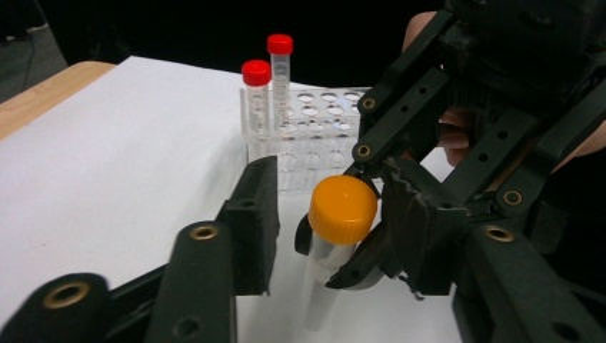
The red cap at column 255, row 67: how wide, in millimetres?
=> 21 millimetres
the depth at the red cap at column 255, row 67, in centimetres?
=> 22.7 centimetres
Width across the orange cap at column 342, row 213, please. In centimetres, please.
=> 1.9 centimetres
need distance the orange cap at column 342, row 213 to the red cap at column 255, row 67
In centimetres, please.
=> 16.7 centimetres
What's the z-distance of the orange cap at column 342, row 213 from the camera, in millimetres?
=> 94 millimetres
